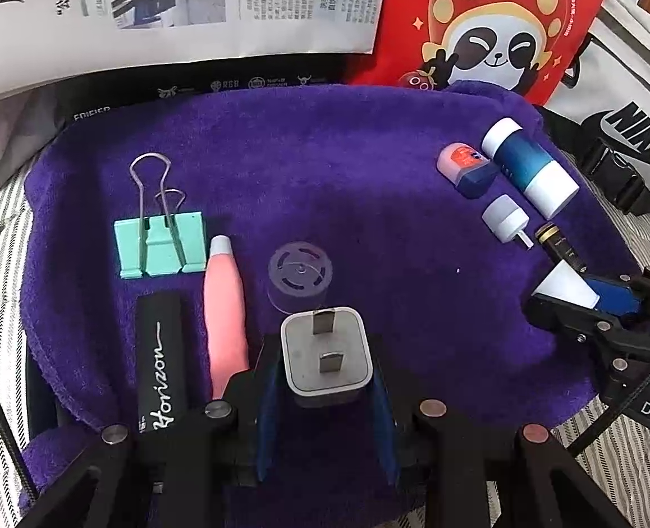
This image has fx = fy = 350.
Tell me: the point at (x=480, y=448) or the point at (x=69, y=118), which is nearer the camera?
a. the point at (x=69, y=118) b. the point at (x=480, y=448)
b
From the camera's point of view, is the point at (x=294, y=83) more than 10 centimetres away?
a. No b. Yes
b
Estimate the distance between the camera and the point at (x=419, y=440).
a. 26.0 centimetres b. 13.7 centimetres c. 49.4 centimetres d. 7.2 centimetres
d
Is the point at (x=495, y=451) more than 3 centimetres from where the picture was taken?
a. Yes b. No
a
